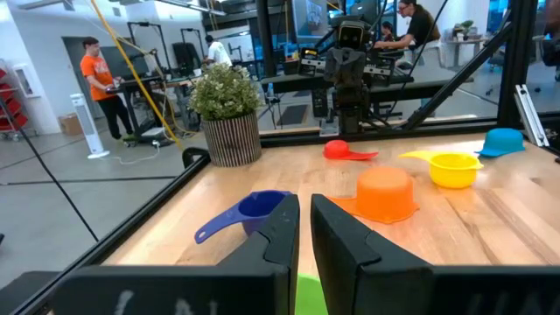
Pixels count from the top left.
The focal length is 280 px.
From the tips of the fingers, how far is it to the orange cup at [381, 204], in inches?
12.3 in
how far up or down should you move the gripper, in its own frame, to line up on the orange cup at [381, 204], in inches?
down 5.4 in
